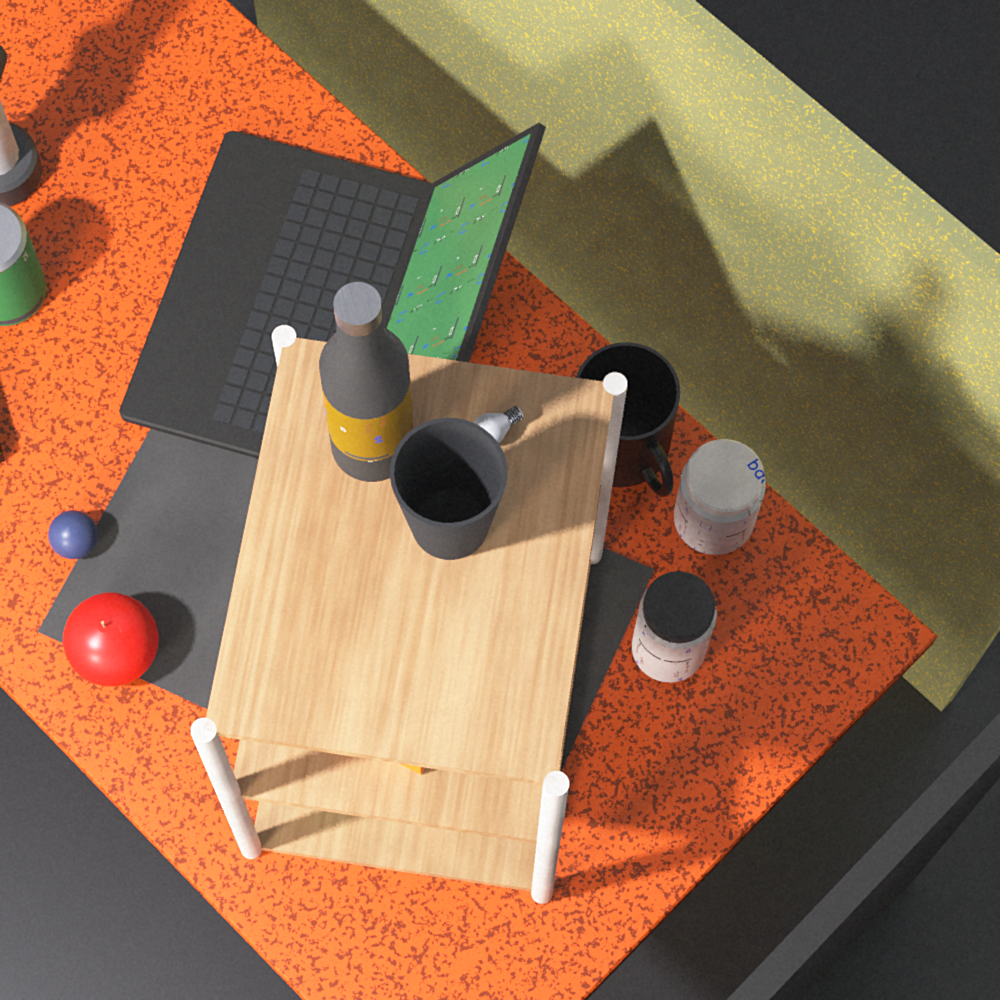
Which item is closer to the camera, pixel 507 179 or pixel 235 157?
pixel 507 179

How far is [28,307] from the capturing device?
6.941 ft

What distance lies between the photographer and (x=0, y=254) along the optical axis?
203.7 centimetres

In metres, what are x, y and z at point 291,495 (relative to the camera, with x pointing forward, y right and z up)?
(1.679, -0.149, 0.003)

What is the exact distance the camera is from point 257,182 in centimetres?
217.3

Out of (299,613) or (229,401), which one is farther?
(229,401)

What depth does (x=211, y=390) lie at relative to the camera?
209.8 cm

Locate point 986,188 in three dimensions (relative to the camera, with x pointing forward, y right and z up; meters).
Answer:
(2.936, 0.607, 0.389)

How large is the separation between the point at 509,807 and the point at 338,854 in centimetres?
22.8

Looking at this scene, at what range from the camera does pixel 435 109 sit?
2562mm

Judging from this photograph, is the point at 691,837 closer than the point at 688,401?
Yes

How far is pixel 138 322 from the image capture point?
2136mm

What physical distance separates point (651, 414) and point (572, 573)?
470 millimetres

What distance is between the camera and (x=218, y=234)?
215.4 cm

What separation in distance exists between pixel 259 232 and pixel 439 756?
2.330 feet

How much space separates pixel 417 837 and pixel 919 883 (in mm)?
867

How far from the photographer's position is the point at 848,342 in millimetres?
2195

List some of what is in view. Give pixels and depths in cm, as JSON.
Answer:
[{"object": "bottle", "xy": [364, 386], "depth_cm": 154.0}, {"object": "jar", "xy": [719, 497], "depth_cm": 196.6}]
